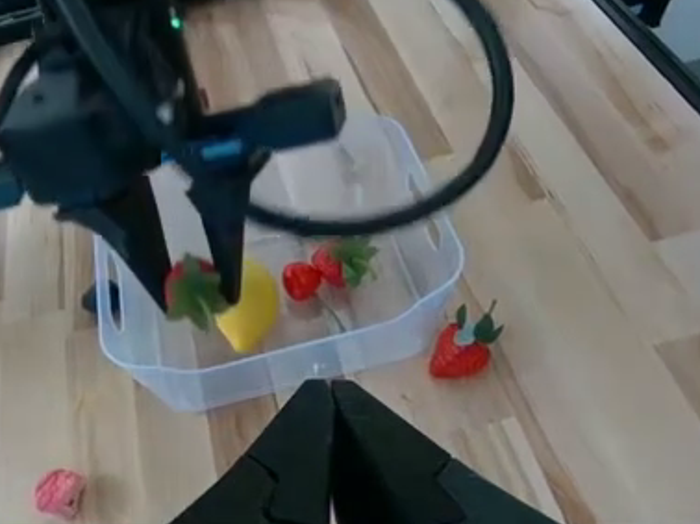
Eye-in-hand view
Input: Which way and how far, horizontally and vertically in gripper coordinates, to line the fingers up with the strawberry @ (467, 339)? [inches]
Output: 3.8 in right, 3.3 in down
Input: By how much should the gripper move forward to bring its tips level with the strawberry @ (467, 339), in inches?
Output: ~9.1 in
